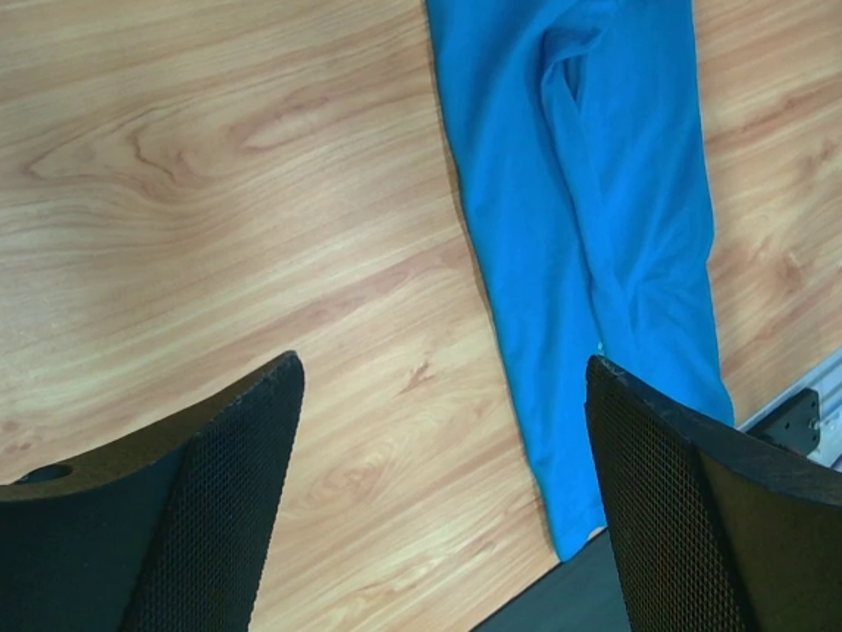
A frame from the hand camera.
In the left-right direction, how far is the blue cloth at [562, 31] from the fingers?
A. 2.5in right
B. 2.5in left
A
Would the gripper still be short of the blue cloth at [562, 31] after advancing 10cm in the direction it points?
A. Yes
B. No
A
